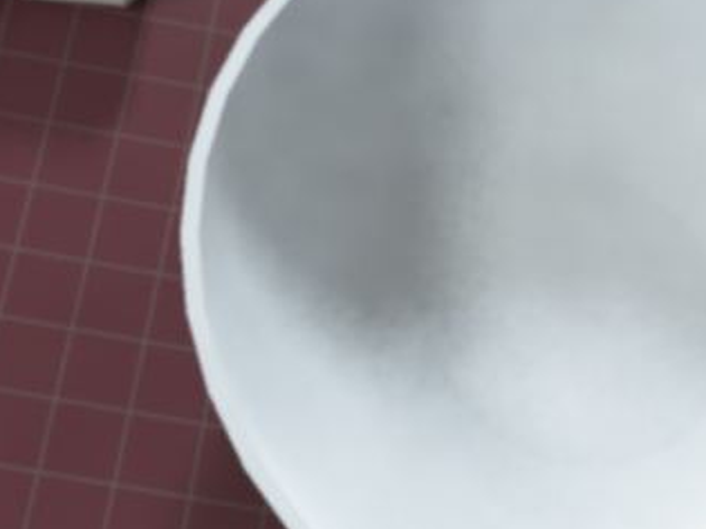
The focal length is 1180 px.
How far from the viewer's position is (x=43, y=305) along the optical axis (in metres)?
0.250

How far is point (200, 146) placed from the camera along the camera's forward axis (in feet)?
0.718

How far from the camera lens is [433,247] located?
0.859ft

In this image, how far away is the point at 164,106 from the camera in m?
0.271

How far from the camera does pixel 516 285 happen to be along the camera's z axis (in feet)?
0.856

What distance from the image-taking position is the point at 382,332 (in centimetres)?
25.2
